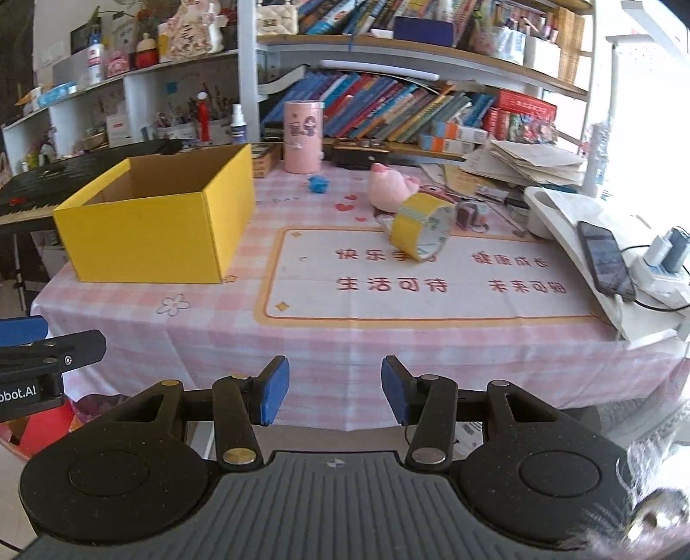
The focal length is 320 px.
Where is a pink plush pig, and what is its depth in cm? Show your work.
Pixel: (390, 187)
Edges: (381, 211), (398, 170)
Size in the image = sqrt((398 - 381)^2 + (211 - 170)^2) = 44 px
Actual size: about 7.3 cm
Distance = focal length * actual size / size in the image = 320 * 7.3 / 44 = 53.1 cm
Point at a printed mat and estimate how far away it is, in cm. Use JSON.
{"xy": [431, 293], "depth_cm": 37.0}
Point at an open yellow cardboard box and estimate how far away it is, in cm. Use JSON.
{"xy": [155, 224], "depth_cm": 31.5}
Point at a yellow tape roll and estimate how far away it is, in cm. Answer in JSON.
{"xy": [420, 232], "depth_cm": 37.6}
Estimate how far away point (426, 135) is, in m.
0.76
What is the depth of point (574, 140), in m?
0.68
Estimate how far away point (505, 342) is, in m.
0.31
